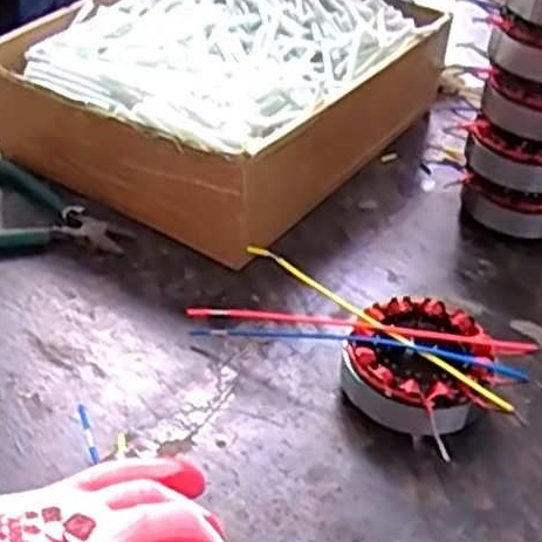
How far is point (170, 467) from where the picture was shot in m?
0.381

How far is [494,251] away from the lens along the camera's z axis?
0.628 metres

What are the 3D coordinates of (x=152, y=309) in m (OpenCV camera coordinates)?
(-0.077, 0.026, 0.553)

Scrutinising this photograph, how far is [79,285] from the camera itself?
1.854 feet

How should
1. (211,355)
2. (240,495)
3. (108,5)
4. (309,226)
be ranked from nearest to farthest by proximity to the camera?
(240,495)
(211,355)
(309,226)
(108,5)

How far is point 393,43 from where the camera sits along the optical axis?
0.675m

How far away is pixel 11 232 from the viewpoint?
599 mm

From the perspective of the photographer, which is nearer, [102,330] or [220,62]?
[102,330]

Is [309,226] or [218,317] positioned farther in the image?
[309,226]

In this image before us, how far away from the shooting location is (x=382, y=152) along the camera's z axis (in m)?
0.719

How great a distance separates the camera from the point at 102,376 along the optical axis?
50.5 cm

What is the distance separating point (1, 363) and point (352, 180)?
0.316 metres

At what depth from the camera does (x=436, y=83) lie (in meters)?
0.761

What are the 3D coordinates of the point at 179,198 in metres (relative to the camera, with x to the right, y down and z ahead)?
(-0.064, -0.050, 0.596)

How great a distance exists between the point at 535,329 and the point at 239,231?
0.681 feet

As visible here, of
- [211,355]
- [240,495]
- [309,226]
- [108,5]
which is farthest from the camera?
[108,5]

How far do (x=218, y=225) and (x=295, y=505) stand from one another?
22.0 cm

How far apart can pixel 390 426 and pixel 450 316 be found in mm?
81

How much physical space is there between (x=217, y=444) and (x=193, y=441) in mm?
13

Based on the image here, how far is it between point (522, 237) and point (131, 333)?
30.2 centimetres

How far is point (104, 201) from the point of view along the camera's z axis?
0.636 m

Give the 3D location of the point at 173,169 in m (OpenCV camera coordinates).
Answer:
(-0.065, -0.068, 0.569)

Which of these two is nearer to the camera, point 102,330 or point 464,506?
point 464,506
